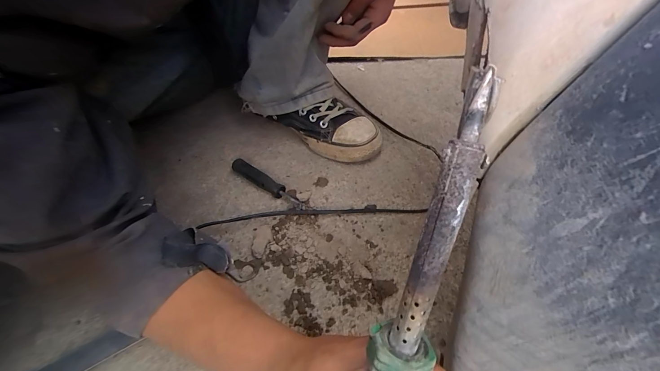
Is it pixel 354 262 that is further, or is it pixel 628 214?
pixel 354 262

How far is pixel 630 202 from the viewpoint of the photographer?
77 millimetres

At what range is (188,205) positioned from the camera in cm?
39.8

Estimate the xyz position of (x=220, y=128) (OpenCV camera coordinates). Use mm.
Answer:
(-190, -98, 501)

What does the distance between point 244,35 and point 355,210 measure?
0.314 metres

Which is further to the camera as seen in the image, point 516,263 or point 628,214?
point 516,263

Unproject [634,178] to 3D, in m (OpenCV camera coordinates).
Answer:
(0.080, -0.002, 0.076)

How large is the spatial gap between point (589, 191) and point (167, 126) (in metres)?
0.547

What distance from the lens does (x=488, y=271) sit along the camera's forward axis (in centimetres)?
11.5

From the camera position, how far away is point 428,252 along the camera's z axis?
4.35 inches

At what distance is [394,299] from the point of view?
0.970 ft

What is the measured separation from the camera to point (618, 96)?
0.079m

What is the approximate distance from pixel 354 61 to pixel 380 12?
260mm

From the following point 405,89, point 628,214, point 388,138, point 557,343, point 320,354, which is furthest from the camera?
point 405,89

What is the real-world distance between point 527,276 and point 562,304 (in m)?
0.012

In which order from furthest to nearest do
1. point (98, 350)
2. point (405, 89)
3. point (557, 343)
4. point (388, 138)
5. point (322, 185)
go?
point (405, 89) > point (388, 138) > point (322, 185) > point (98, 350) > point (557, 343)

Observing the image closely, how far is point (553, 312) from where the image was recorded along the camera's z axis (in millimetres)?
98

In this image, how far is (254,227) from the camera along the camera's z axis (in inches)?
14.39

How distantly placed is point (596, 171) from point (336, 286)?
258 millimetres

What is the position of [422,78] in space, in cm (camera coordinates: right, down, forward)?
(19.1, -21.9, 59.3)

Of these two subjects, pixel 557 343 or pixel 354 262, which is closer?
pixel 557 343

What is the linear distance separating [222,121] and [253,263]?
291 millimetres

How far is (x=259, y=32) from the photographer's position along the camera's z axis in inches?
15.77
